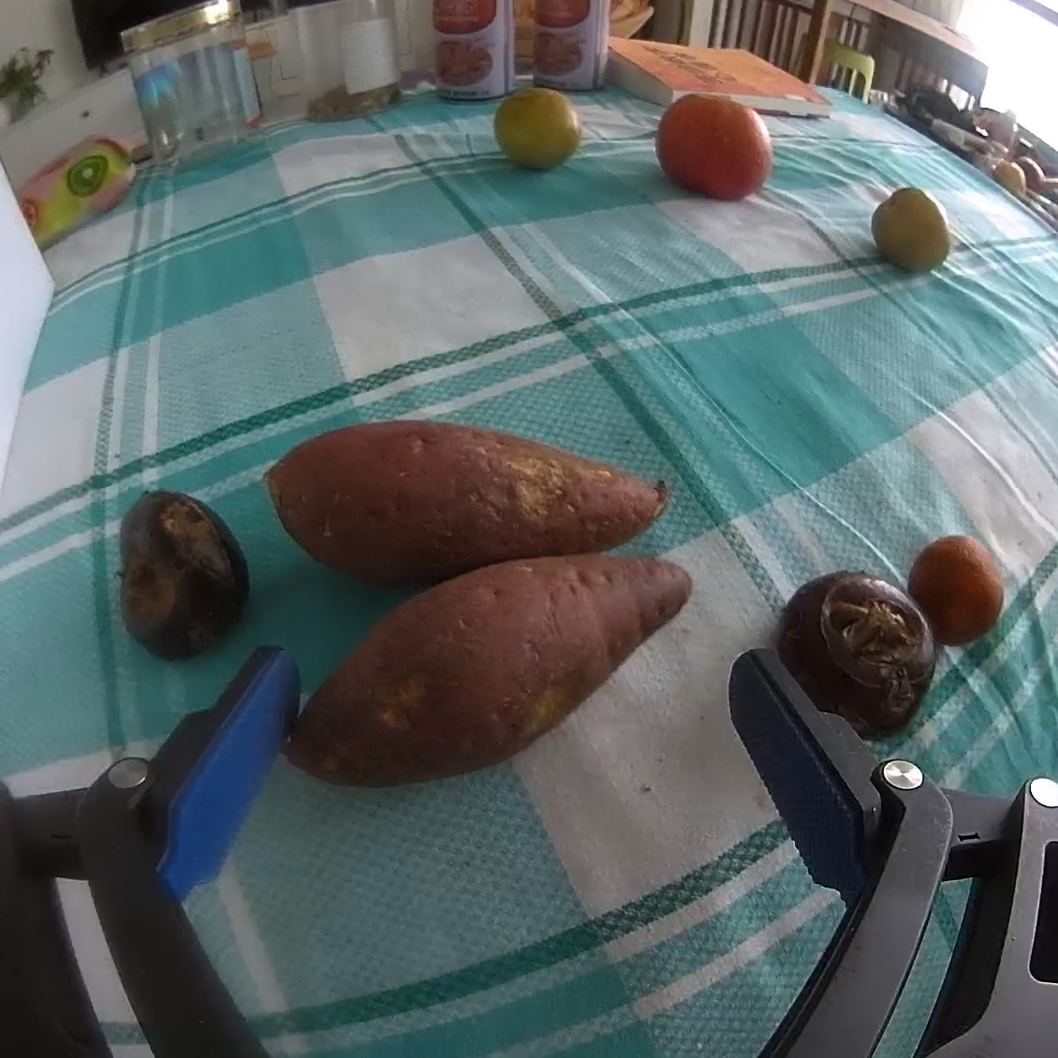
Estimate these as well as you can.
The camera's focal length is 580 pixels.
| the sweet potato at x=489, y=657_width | 1.3 inches |
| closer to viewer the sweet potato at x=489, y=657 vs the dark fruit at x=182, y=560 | The sweet potato |
